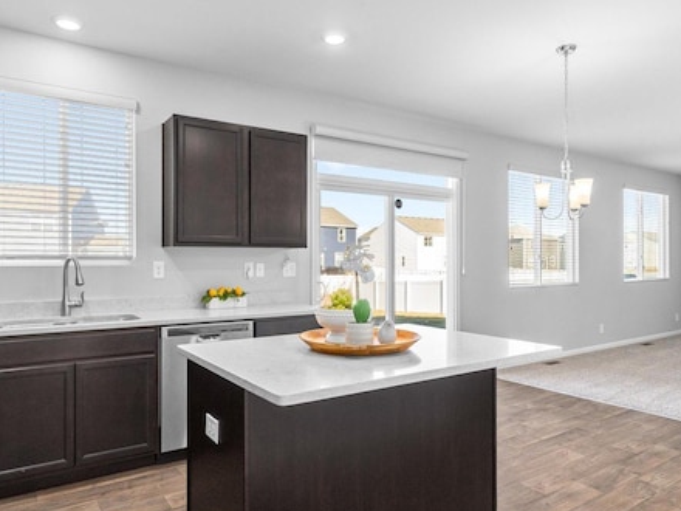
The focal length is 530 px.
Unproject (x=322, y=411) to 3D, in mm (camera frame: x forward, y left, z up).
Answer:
(1849, 62, -549)

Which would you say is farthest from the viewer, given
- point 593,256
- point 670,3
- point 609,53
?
point 593,256

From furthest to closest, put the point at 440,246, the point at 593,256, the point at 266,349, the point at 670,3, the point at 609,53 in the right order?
the point at 593,256, the point at 440,246, the point at 609,53, the point at 670,3, the point at 266,349

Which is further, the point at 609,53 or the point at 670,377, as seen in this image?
the point at 670,377

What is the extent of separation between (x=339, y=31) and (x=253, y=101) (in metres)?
1.14

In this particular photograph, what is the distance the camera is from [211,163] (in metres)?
3.67

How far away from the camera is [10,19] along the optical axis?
125 inches

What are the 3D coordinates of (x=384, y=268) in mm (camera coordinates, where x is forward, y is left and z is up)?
(5065, -425, -128)

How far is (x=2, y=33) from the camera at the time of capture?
328 centimetres

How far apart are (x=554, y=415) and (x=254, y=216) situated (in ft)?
9.31

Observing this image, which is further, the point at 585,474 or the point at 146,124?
the point at 146,124

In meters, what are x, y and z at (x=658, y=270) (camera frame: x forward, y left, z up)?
(8.25, -5.00, -0.23)

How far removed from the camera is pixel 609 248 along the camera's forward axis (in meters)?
7.23

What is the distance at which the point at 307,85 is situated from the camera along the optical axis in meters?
4.36

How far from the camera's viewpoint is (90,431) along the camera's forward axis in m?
2.99

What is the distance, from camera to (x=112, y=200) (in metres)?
3.64

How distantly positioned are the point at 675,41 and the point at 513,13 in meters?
1.24

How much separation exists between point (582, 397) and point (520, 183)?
2.62 m

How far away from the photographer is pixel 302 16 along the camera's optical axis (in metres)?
3.14

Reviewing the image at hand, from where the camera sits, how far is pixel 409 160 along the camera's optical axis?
202 inches

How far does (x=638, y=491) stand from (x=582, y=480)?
0.92 ft

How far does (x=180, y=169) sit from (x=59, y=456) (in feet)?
6.12

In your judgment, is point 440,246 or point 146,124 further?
point 440,246
